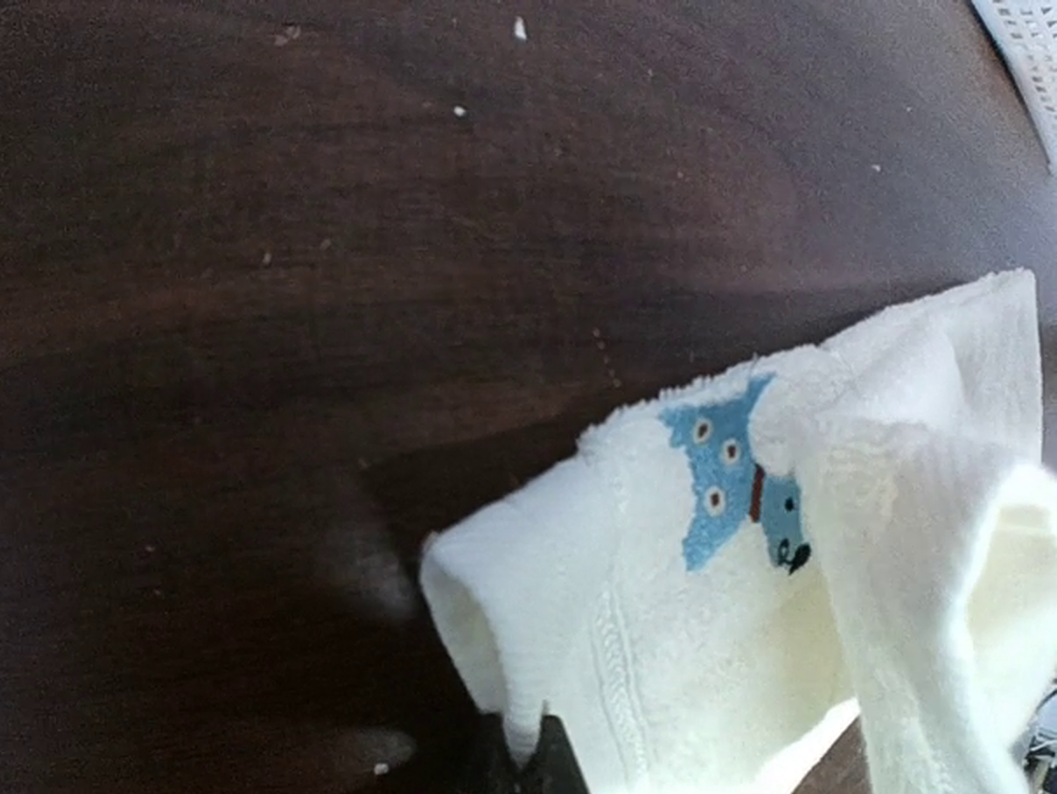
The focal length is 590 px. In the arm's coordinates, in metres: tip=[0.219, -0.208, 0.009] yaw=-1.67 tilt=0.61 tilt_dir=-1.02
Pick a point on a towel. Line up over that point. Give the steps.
Towel: pixel (795, 543)
Spot straight below the gripper: (507, 731)
Gap right in the image ≈ 0.065 m
Gap up in the image ≈ 0.029 m
Image right, in the arm's axes = (cos(yaw), sin(yaw)) = (cos(-1.67), sin(-1.67)) = (-0.099, -0.995)
Image up, in the arm's axes = (-sin(yaw), cos(yaw)) = (0.995, -0.099)
Move = gap right × image right + gap up × image up = 0.065 × (-0.099, -0.995) + 0.029 × (0.995, -0.099) = (0.022, -0.068) m
New position = tip + move = (0.219, -0.208) + (0.022, -0.068) = (0.241, -0.276) m
Length of the move = √(0.022² + (-0.068)²) = 0.071 m
Lined up before moving (within 0.02 m)? 0.071 ≥ 0.02, so no
